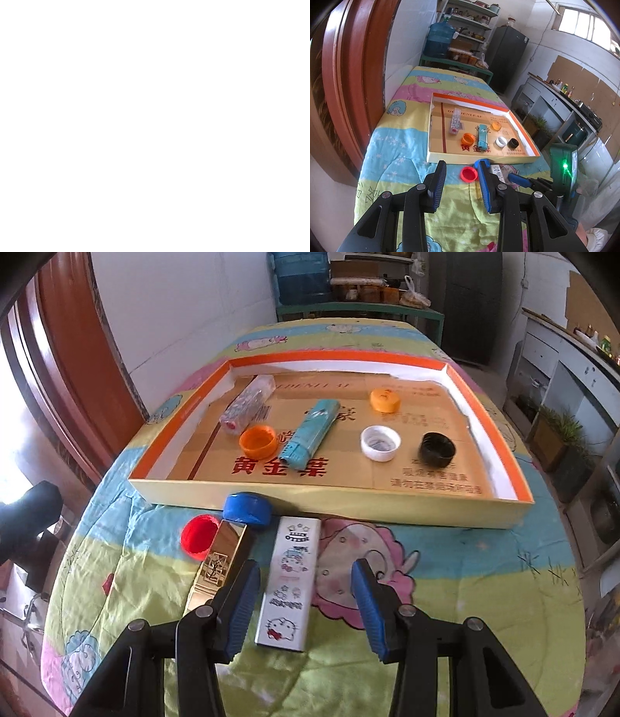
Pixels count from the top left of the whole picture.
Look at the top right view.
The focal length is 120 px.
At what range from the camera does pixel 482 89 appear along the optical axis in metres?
0.62

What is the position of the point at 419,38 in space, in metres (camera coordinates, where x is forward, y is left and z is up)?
(0.526, 0.266, 0.574)

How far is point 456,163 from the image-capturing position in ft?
0.73

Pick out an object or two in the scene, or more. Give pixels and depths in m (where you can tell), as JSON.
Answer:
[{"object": "tall black fridge", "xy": [508, 58], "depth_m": 1.897}, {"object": "kitchen counter", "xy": [562, 95], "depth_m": 0.904}, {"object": "green bench", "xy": [455, 63], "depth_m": 1.074}, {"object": "window", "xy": [585, 28]}, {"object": "big blue water jug", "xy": [440, 40]}]

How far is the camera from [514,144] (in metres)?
0.32

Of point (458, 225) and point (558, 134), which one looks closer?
point (458, 225)

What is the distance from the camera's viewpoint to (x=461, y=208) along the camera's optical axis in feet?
0.54

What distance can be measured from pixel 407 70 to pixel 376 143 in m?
0.45

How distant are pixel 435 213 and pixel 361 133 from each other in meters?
0.25

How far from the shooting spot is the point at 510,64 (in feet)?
6.54

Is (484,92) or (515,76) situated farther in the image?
(515,76)

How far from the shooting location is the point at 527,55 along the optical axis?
6.125ft

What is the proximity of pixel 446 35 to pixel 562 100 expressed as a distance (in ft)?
4.55

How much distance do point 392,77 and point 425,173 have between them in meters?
0.29

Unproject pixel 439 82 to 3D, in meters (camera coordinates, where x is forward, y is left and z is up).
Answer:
(0.520, 0.111, 0.238)

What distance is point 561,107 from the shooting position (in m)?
0.94

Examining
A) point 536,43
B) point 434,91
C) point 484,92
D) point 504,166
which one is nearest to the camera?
point 504,166

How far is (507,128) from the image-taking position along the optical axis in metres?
0.39
